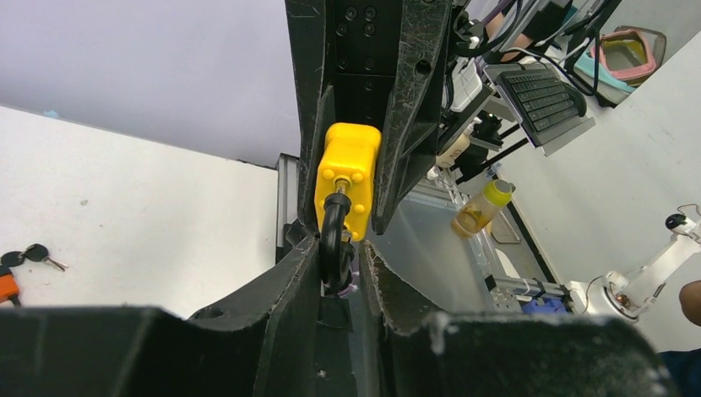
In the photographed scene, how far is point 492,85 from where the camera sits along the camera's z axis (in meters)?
0.668

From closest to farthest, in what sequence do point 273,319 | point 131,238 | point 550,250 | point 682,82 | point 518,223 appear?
point 273,319, point 131,238, point 682,82, point 550,250, point 518,223

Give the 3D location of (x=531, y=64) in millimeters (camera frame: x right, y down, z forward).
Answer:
(383, -282, 767)

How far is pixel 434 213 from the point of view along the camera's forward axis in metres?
0.969

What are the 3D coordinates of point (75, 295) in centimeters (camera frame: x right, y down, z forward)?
(-37.5, 13.2, 49.3)

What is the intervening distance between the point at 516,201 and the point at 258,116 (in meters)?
2.396

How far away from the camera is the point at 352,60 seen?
20.3 centimetres

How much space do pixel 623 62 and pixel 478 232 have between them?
6.609ft

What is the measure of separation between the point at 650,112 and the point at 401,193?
2.458 metres

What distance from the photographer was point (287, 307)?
79mm

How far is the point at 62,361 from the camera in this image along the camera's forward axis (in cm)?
3.1

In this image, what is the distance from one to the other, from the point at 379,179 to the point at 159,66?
662 mm

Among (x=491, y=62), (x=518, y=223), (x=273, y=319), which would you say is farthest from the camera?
(x=518, y=223)

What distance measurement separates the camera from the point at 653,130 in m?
1.956

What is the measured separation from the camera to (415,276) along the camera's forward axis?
0.785m

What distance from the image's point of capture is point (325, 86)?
0.188 metres

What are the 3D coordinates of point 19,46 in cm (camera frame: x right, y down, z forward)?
(-56.1, -25.8, 61.9)

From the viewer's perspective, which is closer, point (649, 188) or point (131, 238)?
point (131, 238)

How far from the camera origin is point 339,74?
0.682 feet

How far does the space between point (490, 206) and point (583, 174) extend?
1.783 meters

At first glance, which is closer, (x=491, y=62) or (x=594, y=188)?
(x=491, y=62)

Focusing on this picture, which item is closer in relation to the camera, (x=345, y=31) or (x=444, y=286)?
(x=345, y=31)

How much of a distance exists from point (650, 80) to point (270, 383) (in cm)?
266.6
